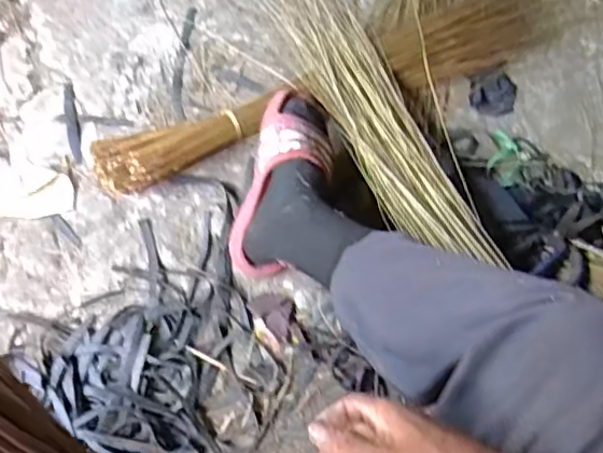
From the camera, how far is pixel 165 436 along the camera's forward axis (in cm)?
71.8

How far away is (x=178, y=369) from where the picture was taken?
2.455 feet

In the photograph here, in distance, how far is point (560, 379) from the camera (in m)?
0.46

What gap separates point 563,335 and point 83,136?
2.300ft

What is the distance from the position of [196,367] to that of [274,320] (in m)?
0.11

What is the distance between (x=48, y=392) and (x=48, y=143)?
356 millimetres

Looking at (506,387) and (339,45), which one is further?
(339,45)

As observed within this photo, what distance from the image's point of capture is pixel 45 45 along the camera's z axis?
0.95 metres

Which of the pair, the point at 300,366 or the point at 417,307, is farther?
the point at 300,366

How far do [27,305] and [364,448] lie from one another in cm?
52.7

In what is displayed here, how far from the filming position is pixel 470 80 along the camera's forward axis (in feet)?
3.15

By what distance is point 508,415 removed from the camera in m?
0.47

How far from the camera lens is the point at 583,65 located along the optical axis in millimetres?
979

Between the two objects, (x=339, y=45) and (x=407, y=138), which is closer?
(x=407, y=138)

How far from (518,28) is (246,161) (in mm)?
506

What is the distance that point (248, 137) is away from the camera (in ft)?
2.90

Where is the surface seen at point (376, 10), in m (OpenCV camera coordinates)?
(0.125, -0.361, 1.017)

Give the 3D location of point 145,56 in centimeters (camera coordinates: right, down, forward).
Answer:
(-24.5, -26.6, 95.3)

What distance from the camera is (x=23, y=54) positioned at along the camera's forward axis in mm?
940

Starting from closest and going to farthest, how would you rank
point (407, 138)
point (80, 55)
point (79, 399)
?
point (79, 399) → point (407, 138) → point (80, 55)

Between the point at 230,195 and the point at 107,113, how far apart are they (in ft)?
0.75

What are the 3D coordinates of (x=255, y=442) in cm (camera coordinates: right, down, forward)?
(-5.6, 26.2, 73.6)

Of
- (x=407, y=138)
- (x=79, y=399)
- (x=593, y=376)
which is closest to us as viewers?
(x=593, y=376)
